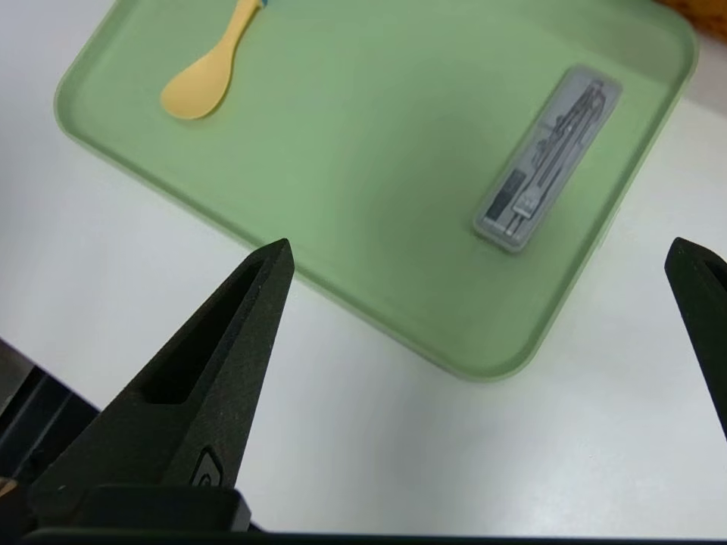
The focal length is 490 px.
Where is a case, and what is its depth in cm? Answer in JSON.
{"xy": [550, 158], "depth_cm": 30.7}
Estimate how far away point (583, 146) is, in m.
0.311
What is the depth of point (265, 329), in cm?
10.3
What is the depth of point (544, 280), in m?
0.305
